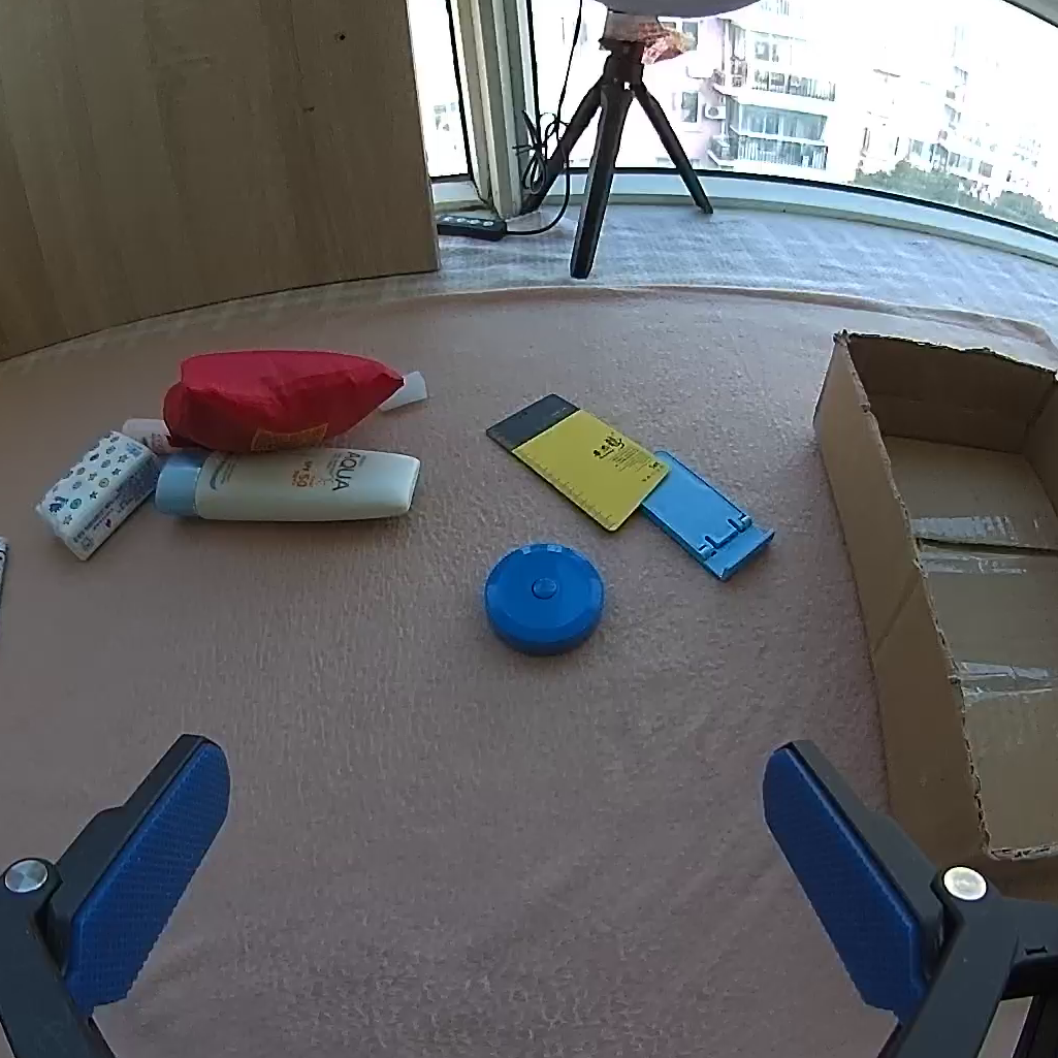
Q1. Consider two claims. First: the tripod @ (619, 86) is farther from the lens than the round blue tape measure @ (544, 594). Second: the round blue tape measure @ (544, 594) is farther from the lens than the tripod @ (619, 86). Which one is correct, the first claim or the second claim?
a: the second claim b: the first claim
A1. b

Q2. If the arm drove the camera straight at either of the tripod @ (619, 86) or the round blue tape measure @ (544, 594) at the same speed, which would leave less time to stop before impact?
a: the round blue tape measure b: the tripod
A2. a

